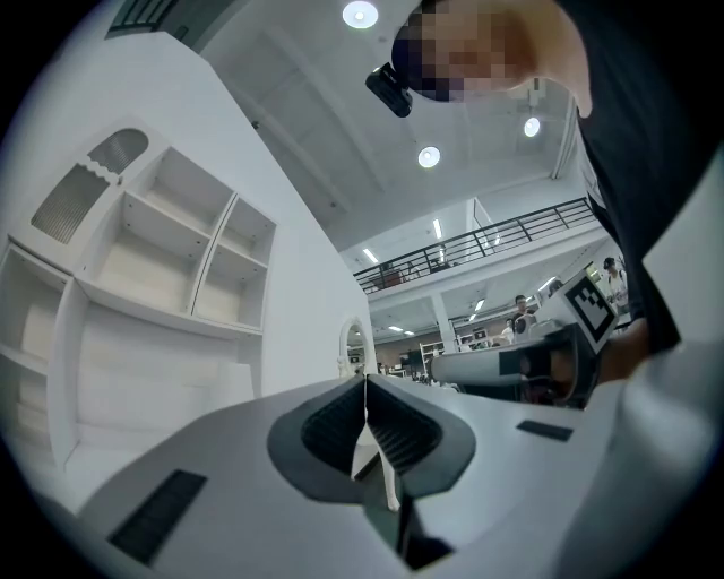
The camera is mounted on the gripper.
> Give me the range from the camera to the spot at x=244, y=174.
0.98 m
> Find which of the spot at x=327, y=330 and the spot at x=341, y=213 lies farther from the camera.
the spot at x=341, y=213
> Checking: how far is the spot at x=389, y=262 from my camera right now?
4.80 m
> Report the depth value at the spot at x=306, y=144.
3.51 m
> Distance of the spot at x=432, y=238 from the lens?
5.36 m
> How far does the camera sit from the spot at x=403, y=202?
4.75 m
